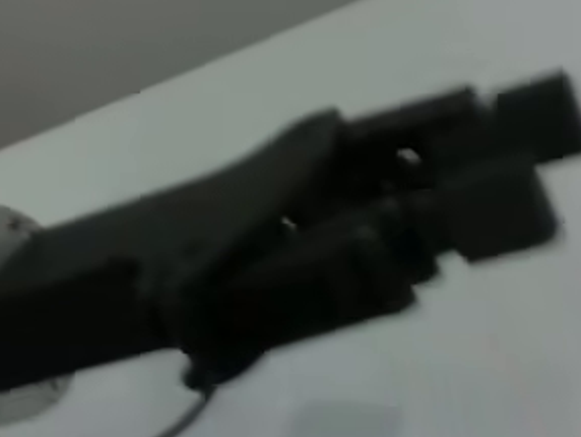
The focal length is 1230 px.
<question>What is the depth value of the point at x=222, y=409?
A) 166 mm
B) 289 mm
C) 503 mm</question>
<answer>C) 503 mm</answer>
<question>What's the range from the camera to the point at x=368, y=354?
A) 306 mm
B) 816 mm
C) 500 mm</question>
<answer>C) 500 mm</answer>
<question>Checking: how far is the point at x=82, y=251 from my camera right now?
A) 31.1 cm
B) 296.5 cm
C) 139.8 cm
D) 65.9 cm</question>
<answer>A) 31.1 cm</answer>
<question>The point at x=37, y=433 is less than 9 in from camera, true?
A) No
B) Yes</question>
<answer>A) No</answer>
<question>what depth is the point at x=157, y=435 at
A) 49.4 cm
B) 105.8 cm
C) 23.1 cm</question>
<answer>A) 49.4 cm</answer>
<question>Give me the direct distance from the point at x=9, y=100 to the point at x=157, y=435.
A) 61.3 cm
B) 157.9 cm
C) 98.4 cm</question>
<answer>A) 61.3 cm</answer>
